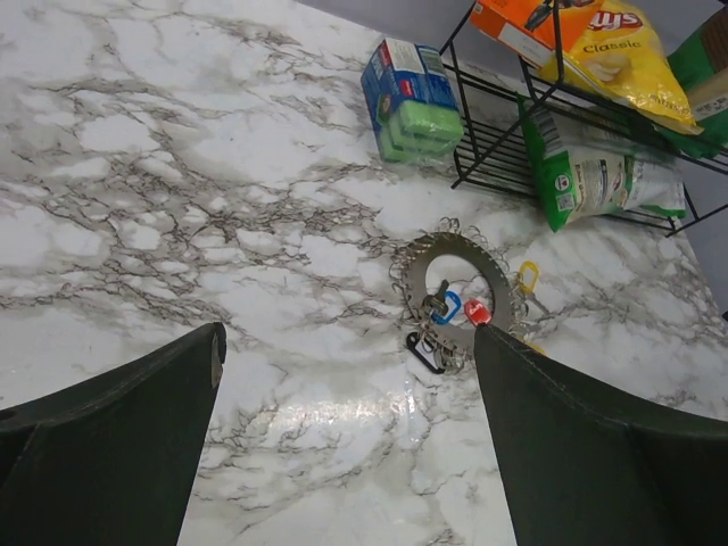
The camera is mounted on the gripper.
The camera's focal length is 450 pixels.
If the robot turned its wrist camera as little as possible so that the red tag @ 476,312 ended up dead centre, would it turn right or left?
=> right
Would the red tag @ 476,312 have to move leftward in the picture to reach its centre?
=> yes
